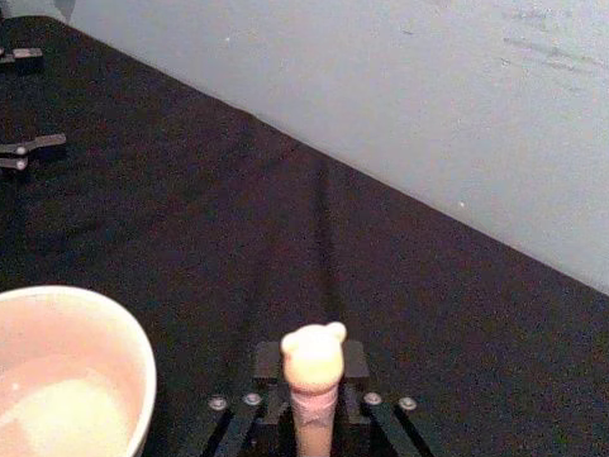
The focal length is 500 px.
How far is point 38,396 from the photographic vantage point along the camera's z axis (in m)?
0.283

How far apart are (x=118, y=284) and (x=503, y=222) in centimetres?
31.4

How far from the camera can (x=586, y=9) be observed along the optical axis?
0.306 metres

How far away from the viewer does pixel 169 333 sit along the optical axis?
338 millimetres

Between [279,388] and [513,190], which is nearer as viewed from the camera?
[279,388]

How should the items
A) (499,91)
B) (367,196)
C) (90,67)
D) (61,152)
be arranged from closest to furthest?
(61,152) → (499,91) → (367,196) → (90,67)

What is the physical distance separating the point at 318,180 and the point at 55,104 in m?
0.322

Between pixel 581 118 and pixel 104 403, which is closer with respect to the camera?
pixel 104 403

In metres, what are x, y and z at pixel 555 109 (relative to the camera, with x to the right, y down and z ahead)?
(0.176, -0.084, 0.351)

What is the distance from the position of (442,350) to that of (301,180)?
20.0 cm

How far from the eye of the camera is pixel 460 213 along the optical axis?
447 mm

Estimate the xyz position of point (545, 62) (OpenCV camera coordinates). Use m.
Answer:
(0.164, -0.113, 0.338)

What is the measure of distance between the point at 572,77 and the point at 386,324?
20.9 centimetres

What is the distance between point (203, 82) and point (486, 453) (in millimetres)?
472

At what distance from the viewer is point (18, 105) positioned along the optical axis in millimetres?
543

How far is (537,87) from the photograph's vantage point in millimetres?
350

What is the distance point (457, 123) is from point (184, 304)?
25.6cm

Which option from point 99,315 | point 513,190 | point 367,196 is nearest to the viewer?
point 99,315

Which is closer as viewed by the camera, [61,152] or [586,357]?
[61,152]

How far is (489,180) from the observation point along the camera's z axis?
412mm

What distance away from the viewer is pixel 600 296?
387 mm

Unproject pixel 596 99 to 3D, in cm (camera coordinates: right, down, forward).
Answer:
(19.3, -8.6, 33.0)

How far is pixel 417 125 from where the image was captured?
42.8 cm
